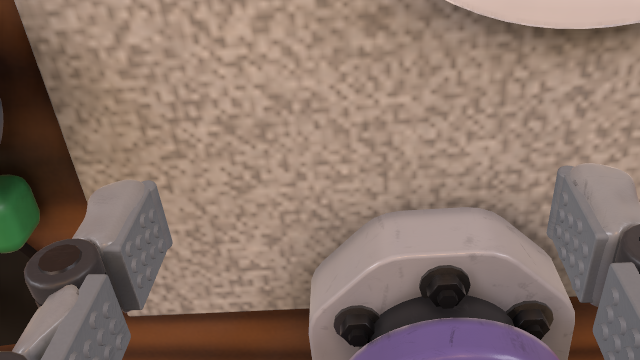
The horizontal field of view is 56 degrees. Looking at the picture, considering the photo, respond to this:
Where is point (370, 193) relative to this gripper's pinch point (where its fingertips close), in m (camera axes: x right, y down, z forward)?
(0.020, 0.002, 0.196)

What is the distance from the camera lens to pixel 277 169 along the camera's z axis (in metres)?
0.319

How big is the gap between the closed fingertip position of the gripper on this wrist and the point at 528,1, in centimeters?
16.4

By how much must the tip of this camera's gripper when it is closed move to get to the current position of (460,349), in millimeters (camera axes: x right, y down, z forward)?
(54, 69, 133)

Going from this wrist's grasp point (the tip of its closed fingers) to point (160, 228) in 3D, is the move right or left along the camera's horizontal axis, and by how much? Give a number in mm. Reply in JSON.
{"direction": "left", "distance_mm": 41}

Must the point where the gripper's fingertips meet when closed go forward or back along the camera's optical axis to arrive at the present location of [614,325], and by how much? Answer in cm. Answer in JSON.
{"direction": "back", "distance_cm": 3.2}

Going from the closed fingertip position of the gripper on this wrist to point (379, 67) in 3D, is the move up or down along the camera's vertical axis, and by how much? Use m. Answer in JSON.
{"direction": "up", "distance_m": 0.058}

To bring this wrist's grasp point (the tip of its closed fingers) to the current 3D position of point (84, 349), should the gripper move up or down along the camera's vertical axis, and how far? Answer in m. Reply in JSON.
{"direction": "down", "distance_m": 0.022}

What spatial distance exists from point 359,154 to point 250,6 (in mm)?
92

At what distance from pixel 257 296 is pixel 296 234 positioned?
5.4cm

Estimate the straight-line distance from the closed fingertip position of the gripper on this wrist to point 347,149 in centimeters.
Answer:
18.2

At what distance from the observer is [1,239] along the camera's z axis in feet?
1.031

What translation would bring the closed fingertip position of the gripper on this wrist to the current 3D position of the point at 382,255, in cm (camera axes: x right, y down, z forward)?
(2.4, 3.3, 17.6)

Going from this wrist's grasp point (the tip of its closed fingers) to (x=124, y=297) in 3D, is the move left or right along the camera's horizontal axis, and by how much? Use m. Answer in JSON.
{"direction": "left", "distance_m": 0.045}

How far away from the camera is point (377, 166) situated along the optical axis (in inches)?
12.46

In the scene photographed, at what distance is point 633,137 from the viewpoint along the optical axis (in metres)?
0.303

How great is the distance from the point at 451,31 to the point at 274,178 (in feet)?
0.384

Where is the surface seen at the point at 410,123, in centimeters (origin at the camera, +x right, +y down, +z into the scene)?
(4.5, -2.8, 30.2)

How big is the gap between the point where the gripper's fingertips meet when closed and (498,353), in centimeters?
16.6

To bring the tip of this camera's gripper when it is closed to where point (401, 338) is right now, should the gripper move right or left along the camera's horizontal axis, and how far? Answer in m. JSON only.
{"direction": "right", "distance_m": 0.030}
